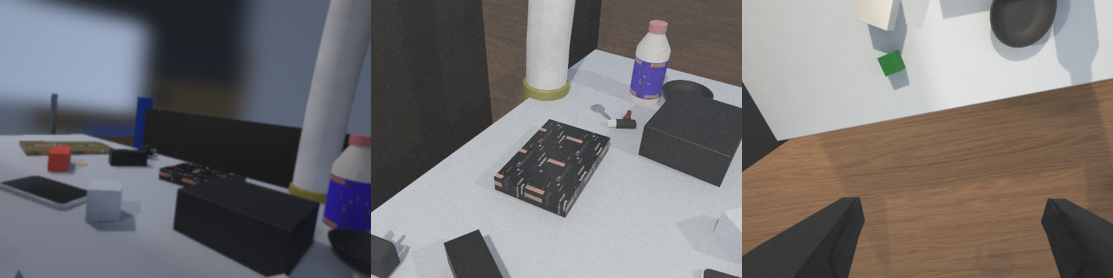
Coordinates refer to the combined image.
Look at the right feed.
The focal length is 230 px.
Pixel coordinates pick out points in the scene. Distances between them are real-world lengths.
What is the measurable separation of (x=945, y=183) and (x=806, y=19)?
108.0cm

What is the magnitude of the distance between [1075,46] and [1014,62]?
0.095 metres

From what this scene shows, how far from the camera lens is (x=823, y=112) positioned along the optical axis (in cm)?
43.7

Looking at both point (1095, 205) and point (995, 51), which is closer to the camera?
point (995, 51)

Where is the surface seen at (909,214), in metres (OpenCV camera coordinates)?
(-0.111, 0.479, 1.436)

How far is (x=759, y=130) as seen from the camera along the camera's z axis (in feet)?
1.444

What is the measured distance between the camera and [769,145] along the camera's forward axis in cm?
45.5

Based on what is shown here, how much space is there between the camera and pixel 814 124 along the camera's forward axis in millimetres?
450

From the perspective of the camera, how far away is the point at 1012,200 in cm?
131.2

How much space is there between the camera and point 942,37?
35.7 cm

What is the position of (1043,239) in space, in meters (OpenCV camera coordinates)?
(0.764, 0.659, 1.429)

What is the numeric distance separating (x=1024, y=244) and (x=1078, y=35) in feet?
4.851

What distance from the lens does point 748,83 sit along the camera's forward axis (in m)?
0.426

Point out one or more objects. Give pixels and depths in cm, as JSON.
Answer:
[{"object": "block", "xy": [891, 63], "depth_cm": 35.4}, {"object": "bowl", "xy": [1021, 21], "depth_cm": 33.1}]

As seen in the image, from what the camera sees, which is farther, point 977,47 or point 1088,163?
point 1088,163

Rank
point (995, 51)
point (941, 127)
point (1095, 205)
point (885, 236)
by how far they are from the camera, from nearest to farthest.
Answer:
1. point (995, 51)
2. point (941, 127)
3. point (1095, 205)
4. point (885, 236)

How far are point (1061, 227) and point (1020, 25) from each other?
33.9 cm

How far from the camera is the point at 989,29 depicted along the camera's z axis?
345 mm
